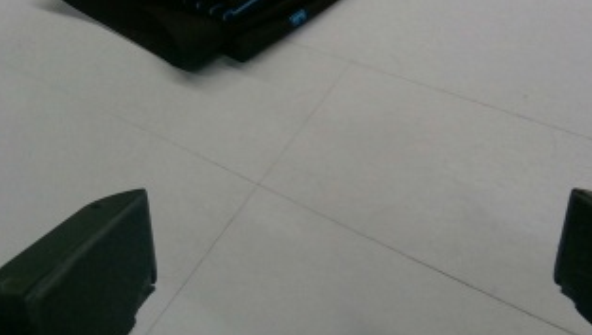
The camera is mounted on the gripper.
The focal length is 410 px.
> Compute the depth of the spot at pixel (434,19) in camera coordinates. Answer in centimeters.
~25.0cm
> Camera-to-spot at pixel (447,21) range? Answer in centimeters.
~24.8cm
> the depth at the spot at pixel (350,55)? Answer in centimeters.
~23.9cm
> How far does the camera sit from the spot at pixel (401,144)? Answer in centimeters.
~19.9cm
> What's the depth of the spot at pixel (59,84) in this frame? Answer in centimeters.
~25.4cm
